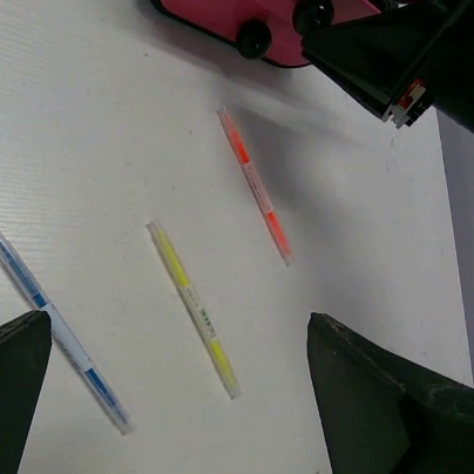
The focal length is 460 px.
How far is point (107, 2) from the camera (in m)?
0.335
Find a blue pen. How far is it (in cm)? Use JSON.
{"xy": [9, 259], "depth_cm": 26.5}
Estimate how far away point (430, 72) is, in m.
0.297
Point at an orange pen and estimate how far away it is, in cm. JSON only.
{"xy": [246, 166], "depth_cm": 40.8}
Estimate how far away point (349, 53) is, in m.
0.323
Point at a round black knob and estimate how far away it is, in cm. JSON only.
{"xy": [255, 36], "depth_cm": 37.9}
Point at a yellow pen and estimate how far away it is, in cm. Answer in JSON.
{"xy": [171, 261], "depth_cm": 33.9}
